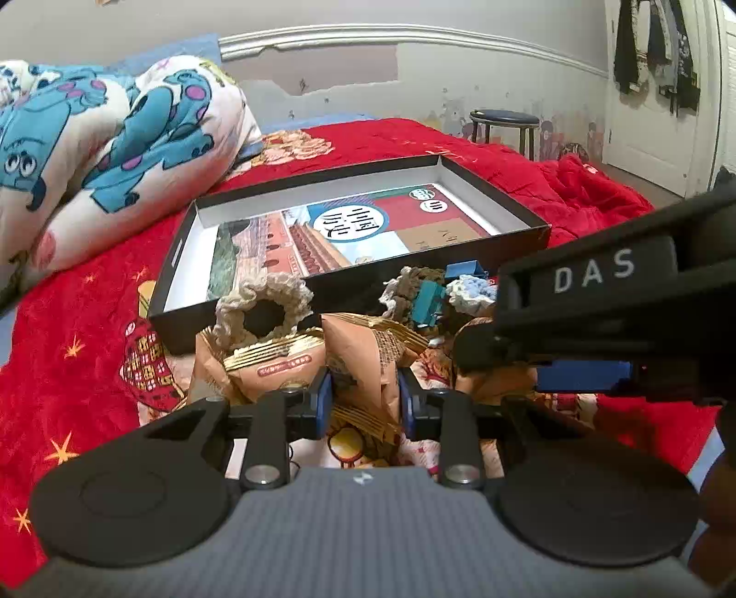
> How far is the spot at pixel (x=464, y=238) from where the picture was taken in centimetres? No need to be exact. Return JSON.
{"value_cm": 31}
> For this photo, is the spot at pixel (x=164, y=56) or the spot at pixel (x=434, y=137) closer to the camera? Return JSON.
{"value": "spot at pixel (x=434, y=137)"}
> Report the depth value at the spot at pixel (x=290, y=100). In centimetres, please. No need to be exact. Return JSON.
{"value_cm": 115}
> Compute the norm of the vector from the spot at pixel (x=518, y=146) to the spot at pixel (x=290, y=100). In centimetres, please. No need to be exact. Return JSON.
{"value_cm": 135}
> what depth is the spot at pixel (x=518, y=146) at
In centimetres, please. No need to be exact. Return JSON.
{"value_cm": 176}
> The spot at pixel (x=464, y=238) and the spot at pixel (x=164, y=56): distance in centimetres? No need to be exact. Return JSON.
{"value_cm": 123}
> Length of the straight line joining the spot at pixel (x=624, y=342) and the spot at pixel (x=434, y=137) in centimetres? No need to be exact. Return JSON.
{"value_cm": 71}
